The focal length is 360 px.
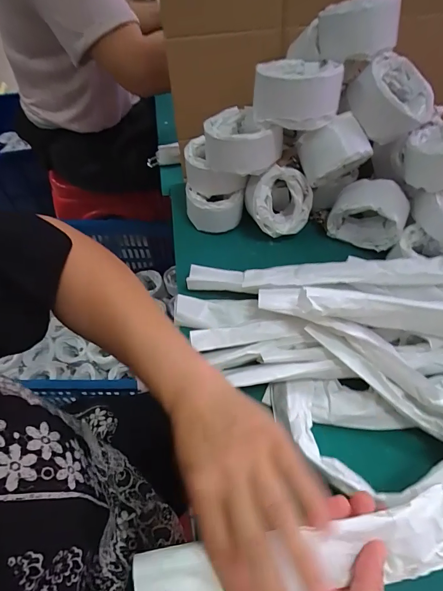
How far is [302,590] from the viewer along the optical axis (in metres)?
0.179

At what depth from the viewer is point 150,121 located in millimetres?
817

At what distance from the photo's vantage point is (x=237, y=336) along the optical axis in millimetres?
405

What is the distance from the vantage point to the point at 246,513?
19.9cm

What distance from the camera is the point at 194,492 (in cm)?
21.4

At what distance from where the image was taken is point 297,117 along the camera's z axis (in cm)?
41.1

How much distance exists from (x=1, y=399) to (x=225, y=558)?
6.32 inches

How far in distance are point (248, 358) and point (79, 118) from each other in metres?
0.727

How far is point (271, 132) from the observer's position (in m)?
0.434

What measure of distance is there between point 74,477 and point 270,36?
0.618 metres

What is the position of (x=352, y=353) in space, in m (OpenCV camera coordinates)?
(0.141, 0.062, 0.385)

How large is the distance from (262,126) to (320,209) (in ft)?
0.618

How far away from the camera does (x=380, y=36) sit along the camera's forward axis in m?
0.418

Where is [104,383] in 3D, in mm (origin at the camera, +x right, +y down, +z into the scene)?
(-236, 178, 722)

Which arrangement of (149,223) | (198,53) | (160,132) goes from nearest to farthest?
(198,53)
(160,132)
(149,223)

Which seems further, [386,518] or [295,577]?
[386,518]

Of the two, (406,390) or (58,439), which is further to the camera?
(406,390)

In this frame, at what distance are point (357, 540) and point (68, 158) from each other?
99.6cm

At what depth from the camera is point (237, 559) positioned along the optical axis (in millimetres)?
199

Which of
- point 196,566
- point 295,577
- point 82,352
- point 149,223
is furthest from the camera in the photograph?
point 82,352

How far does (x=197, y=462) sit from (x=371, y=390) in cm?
24.7

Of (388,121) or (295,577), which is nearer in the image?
(295,577)

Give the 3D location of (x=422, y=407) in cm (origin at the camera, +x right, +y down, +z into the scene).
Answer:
(21.1, 11.8, 37.5)
